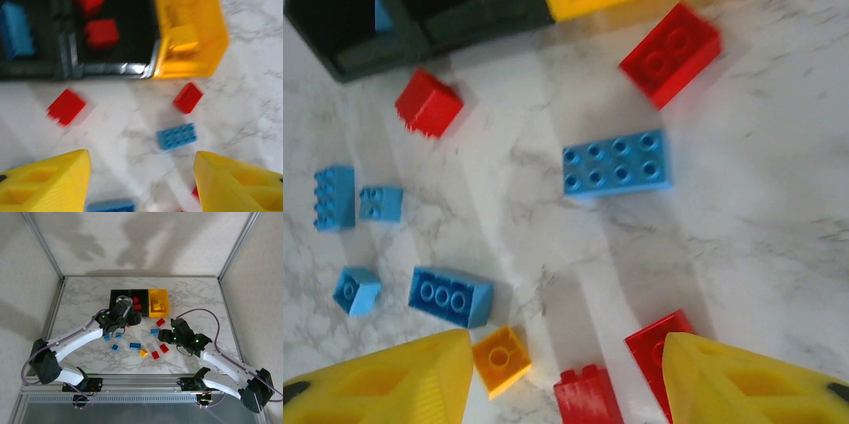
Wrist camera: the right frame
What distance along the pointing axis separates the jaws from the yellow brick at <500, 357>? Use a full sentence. Measured along the approach axis, the fingertips are short of the yellow brick at <500, 357> by 9.7 cm.
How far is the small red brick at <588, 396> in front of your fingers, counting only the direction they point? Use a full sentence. Looking down the gripper's axis, the fingertips are behind the small red brick at <588, 396> by 6.7 cm.
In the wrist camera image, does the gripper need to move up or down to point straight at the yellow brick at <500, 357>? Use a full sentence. In the wrist camera image, pointing straight at the yellow brick at <500, 357> requires the gripper to move down.
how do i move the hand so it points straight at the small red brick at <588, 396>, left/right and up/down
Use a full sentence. You point straight at the small red brick at <588, 396> after moving 1.2 cm right and 10.5 cm down.
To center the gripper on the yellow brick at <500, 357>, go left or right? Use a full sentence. From the hand's current position, the yellow brick at <500, 357> is to the left.
